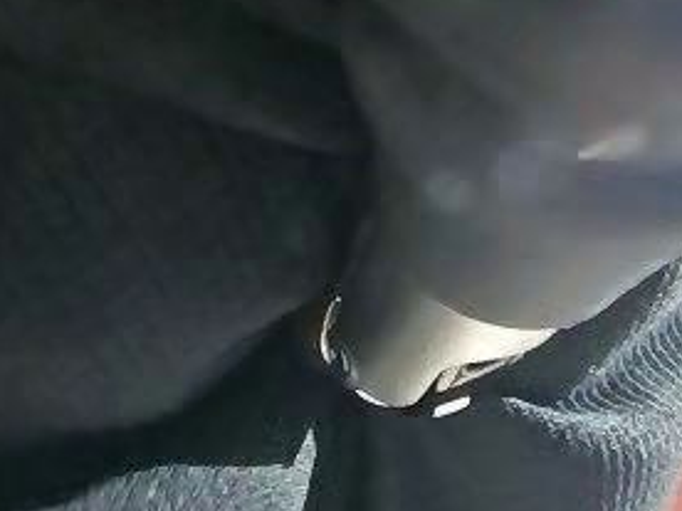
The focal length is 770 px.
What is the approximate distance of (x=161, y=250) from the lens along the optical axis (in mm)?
64

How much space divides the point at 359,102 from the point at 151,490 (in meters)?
0.04

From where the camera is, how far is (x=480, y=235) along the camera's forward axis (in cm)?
7.6

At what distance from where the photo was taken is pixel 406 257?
0.08 m

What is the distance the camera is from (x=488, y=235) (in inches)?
2.99

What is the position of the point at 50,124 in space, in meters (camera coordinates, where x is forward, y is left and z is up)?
(0.061, 0.023, 0.011)

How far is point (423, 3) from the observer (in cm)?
6.3

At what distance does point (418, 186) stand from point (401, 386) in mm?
29

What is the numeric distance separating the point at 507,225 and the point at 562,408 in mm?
39

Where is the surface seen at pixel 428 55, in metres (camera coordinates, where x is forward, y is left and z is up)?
(0.066, -0.007, 0.016)

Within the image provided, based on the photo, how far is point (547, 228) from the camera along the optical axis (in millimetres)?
75

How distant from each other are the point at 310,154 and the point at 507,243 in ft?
0.07

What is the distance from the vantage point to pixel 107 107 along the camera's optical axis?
6.3 cm

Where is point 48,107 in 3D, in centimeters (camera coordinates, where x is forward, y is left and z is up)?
(6.1, 2.3, 1.2)

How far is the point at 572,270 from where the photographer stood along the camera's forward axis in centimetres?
8.0

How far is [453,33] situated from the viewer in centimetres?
6.4
